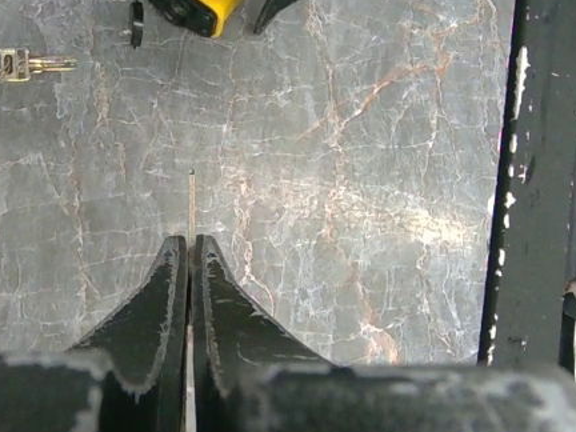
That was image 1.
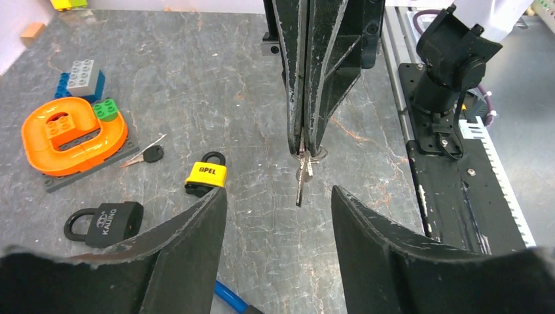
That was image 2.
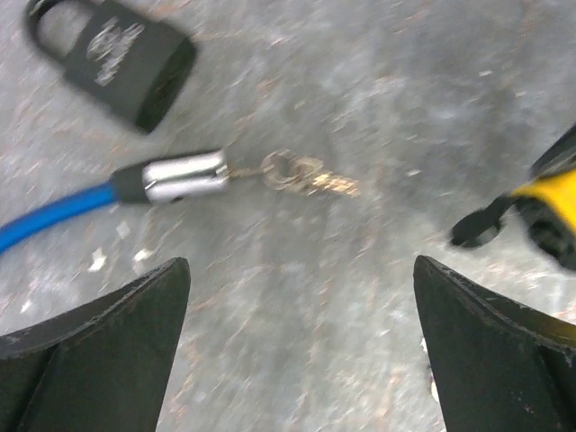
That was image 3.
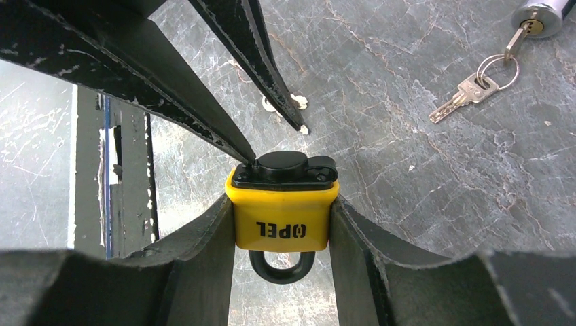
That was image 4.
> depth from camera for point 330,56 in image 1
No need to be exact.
333 mm.
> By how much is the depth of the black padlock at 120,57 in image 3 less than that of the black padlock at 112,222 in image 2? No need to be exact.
137 mm.
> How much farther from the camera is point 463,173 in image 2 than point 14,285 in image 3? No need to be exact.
178 mm.
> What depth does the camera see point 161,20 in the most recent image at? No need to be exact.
340 mm.
